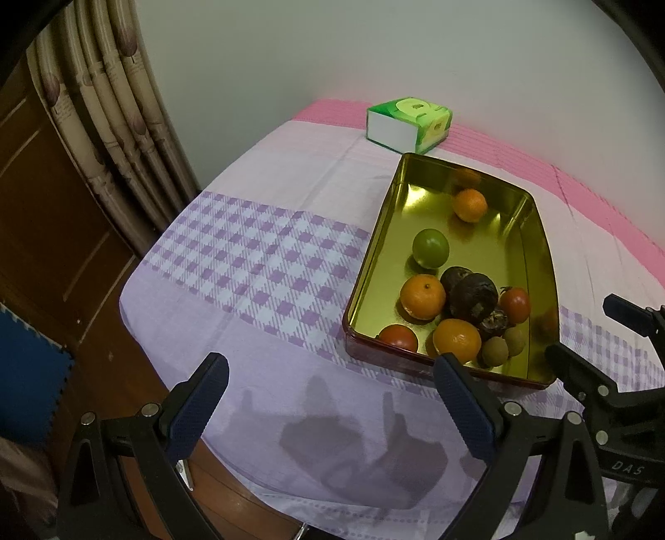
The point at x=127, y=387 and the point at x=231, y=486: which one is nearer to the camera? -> The point at x=231, y=486.
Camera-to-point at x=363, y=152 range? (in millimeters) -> Approx. 355 millimetres.
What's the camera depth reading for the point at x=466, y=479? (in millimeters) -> Approx. 134 millimetres.
